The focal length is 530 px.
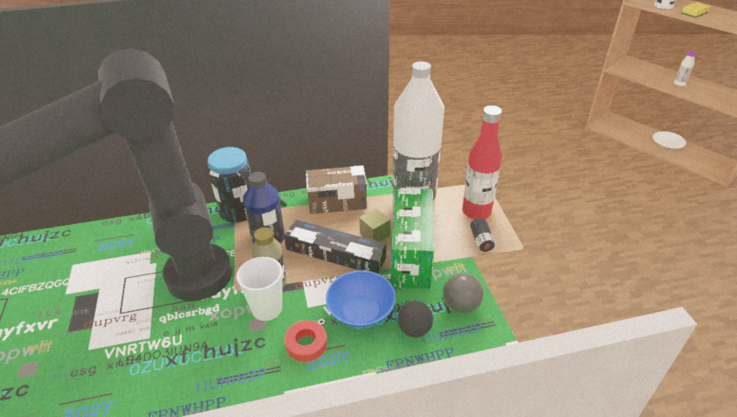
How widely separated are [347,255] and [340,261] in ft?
0.078

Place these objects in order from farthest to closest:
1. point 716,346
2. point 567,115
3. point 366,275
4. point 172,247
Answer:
1. point 567,115
2. point 716,346
3. point 366,275
4. point 172,247

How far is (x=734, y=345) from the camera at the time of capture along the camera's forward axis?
1694 millimetres

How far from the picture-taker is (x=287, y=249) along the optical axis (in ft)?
3.281

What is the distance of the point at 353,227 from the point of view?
1047 millimetres

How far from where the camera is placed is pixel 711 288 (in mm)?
1870

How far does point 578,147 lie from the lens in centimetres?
254.1

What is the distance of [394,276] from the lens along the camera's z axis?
0.910 meters

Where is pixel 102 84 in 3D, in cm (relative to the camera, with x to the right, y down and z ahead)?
(-33.8, -15.7, 67.6)

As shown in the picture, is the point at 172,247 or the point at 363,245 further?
the point at 363,245

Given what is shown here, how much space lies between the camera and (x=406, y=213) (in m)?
0.934

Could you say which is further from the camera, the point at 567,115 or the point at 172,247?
the point at 567,115

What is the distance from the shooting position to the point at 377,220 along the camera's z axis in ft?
3.277

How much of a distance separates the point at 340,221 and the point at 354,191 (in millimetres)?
67

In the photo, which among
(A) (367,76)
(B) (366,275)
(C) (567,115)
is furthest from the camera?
(C) (567,115)

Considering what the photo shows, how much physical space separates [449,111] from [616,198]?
0.955m

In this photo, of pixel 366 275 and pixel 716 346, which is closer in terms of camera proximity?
pixel 366 275

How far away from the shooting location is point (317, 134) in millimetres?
1480

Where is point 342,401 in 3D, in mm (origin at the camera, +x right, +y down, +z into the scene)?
(-20, 153, 422)

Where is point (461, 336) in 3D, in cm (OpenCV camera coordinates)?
(14.9, 20.4, 85.0)

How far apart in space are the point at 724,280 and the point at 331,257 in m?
1.639

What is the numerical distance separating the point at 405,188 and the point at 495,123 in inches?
7.80

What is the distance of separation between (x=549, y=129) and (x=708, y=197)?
756 millimetres
